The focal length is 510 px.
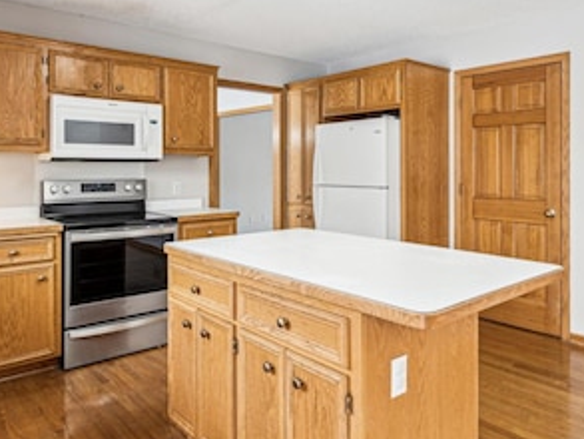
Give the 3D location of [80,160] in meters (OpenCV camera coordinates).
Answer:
(-1.56, -0.46, 3.85)

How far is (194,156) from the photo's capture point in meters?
4.50

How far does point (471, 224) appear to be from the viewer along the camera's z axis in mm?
4409

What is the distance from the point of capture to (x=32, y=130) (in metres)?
3.44

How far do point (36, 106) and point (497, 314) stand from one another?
384 cm

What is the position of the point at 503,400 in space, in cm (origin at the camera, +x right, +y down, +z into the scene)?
(119, 99, 297)

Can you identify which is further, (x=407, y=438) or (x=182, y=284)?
(x=182, y=284)

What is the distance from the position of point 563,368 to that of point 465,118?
6.84ft

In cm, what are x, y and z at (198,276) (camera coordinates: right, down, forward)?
(-41, 24, 234)

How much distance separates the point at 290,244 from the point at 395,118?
2147 millimetres

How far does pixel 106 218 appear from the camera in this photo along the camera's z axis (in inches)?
147

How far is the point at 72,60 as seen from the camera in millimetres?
3551

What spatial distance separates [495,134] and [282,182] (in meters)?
2.22

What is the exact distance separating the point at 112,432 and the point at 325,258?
1460mm

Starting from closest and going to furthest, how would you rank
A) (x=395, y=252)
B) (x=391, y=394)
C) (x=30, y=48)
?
(x=391, y=394) < (x=395, y=252) < (x=30, y=48)

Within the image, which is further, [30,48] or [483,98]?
[483,98]

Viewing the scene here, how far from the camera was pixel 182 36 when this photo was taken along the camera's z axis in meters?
4.43

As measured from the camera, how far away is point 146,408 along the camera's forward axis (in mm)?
2909

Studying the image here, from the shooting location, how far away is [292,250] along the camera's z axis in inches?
90.0

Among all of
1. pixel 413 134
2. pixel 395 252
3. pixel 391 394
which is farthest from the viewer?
pixel 413 134

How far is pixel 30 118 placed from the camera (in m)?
3.42

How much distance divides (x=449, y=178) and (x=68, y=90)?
315 centimetres
